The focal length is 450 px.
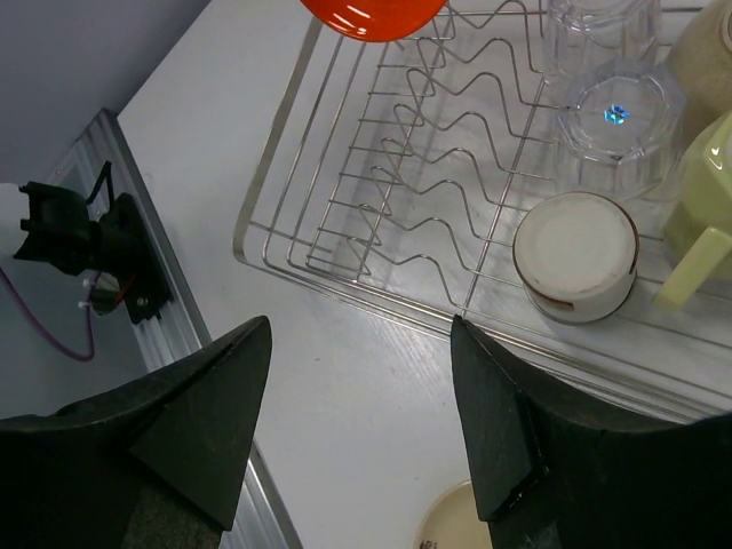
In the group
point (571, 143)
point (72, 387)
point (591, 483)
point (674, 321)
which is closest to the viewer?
point (591, 483)

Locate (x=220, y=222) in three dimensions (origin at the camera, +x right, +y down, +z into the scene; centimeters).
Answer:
(-19.4, -6.2, 56.2)

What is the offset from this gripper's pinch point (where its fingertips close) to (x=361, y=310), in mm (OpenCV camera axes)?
(-7, 19, 294)

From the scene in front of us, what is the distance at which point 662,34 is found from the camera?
0.357m

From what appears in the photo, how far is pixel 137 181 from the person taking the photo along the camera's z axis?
657 millimetres

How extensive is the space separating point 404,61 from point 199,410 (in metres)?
0.464

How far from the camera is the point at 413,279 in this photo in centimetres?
42.0

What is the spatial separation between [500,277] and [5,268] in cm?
87.9

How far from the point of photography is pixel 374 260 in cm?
44.3

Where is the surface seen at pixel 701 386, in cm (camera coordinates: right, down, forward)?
(22.3, 7.8, 30.3)

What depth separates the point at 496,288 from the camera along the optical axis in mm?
381

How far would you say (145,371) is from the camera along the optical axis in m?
0.572

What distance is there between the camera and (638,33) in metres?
0.281

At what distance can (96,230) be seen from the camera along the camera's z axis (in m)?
0.553

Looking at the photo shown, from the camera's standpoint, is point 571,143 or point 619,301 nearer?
point 571,143

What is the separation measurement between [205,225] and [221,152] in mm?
99

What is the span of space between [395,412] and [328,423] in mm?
73

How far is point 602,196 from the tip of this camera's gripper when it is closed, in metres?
0.187

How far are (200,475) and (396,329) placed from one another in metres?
0.336

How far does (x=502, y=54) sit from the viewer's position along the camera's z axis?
422 millimetres

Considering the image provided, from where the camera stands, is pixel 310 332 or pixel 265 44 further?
pixel 265 44

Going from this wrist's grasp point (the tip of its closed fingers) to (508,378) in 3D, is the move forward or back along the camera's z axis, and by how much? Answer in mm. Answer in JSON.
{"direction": "back", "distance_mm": 58}

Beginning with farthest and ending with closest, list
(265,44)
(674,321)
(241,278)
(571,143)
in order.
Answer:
(265,44) → (241,278) → (674,321) → (571,143)

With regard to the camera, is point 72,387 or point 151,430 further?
point 72,387

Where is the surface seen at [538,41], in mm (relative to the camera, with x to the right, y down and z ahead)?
(149, -210, 407)

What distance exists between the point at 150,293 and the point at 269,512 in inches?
12.39

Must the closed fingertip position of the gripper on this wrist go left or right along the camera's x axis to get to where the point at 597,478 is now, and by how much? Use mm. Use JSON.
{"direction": "right", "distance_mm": 32}
